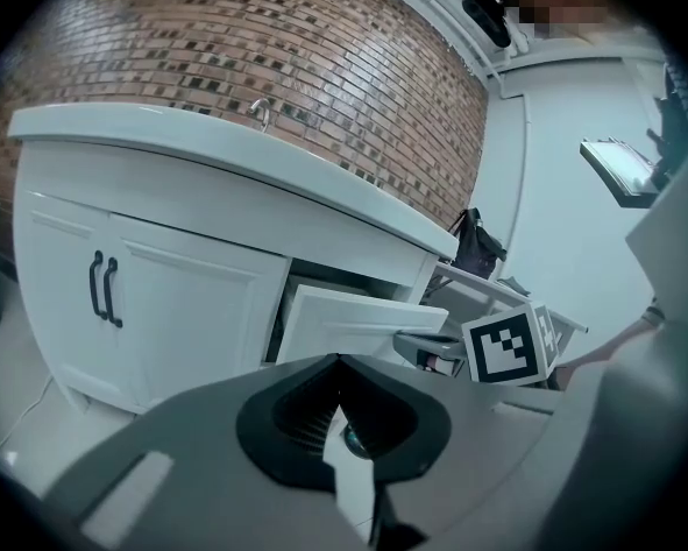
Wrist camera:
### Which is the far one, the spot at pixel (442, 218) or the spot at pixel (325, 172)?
spot at pixel (442, 218)

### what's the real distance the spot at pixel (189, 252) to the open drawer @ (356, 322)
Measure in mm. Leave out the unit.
247

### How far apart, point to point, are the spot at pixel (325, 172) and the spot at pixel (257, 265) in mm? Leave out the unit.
160

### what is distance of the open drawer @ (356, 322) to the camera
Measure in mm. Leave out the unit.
216

